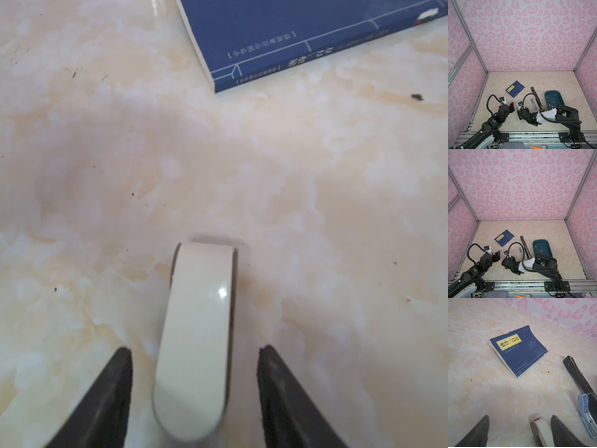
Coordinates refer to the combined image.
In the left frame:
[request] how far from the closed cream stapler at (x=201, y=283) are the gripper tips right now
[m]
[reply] Close to 0.025 m.
